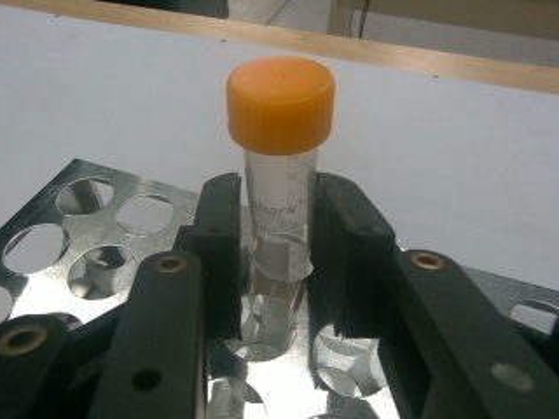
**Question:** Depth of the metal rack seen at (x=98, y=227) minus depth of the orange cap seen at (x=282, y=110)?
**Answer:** 1.8 in

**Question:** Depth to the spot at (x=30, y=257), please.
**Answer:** 7.4 in

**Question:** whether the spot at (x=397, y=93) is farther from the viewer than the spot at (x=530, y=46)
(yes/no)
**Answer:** No

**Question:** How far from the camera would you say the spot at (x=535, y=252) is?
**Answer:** 8.5 in

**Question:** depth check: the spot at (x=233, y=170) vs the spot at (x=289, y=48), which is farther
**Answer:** The spot at (x=289, y=48)

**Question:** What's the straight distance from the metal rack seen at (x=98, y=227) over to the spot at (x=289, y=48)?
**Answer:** 14.4 in

